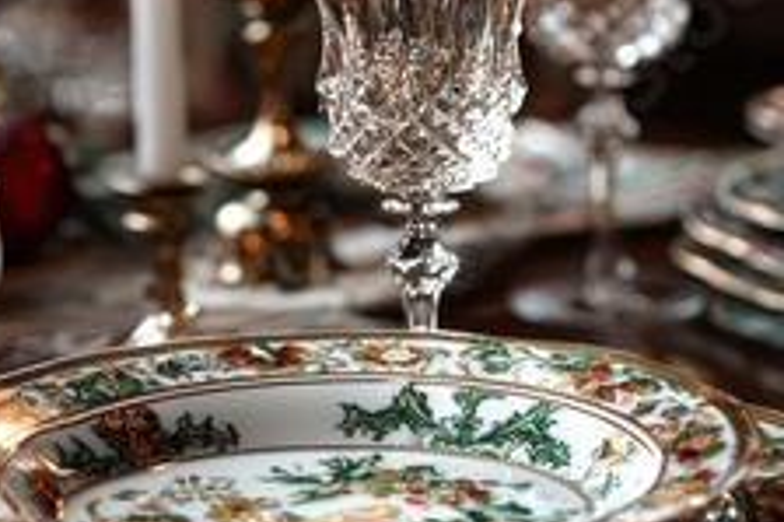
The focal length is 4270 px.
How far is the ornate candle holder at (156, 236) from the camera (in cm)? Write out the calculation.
Opposite edges: (150, 179), (140, 346)
Actual span ≈ 5.8 cm
Apparent span = √((150 - 140)² + (346 - 179)²) = 167 px
Depth = focal length · actual span / apparent span = 4270 · 5.8 / 167 = 148.3 cm
